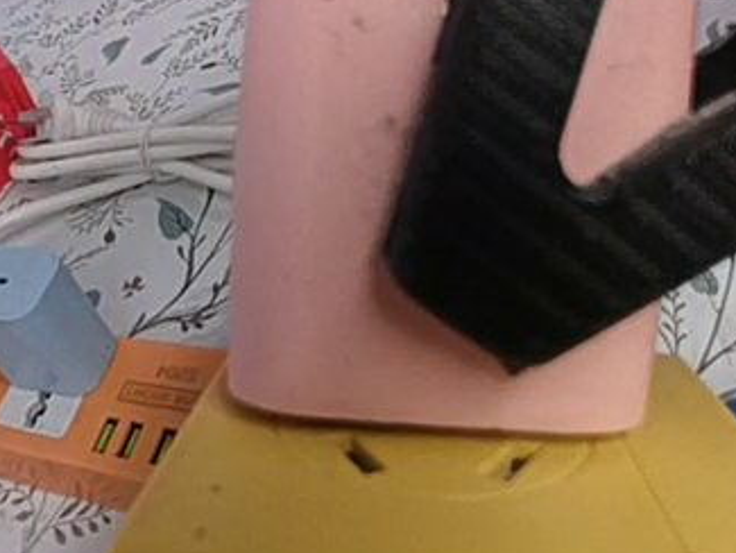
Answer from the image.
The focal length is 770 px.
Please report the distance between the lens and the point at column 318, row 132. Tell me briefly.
The point at column 318, row 132 appears at a camera distance of 63 mm.
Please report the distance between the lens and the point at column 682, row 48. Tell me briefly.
The point at column 682, row 48 appears at a camera distance of 60 mm.
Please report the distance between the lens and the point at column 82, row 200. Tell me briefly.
The point at column 82, row 200 appears at a camera distance of 346 mm.
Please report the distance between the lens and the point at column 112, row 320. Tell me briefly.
The point at column 112, row 320 appears at a camera distance of 301 mm.
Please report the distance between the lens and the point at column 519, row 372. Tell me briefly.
The point at column 519, row 372 appears at a camera distance of 62 mm.
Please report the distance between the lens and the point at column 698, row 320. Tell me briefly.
The point at column 698, row 320 appears at a camera distance of 245 mm.
